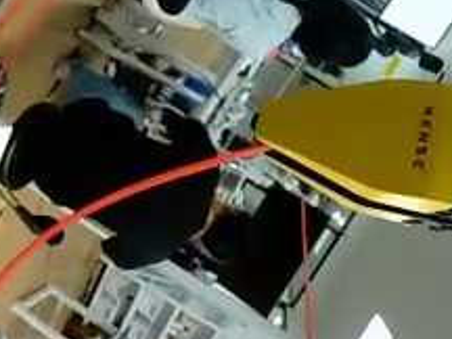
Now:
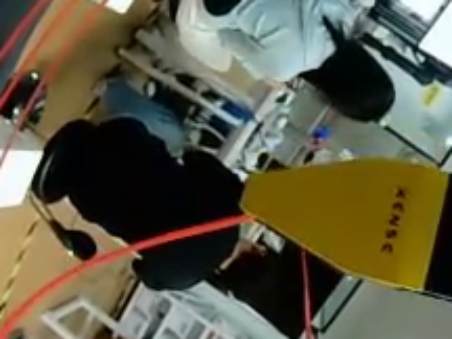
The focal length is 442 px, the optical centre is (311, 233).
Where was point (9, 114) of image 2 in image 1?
out of view
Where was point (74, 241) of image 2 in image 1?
[42, 227]
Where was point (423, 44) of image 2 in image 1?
[384, 16]
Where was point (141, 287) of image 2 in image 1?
[109, 271]
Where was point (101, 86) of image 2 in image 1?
[62, 69]
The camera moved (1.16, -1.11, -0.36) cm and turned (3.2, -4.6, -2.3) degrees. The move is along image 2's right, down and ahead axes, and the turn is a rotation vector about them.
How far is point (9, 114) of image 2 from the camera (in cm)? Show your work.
In image 1: out of view, so can't triangulate
Depth by eye ≈ 130.7 cm
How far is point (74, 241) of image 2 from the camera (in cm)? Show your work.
In image 1: (42, 227)
Lens distortion: too large to triangulate
Depth by eye ≈ 128.2 cm
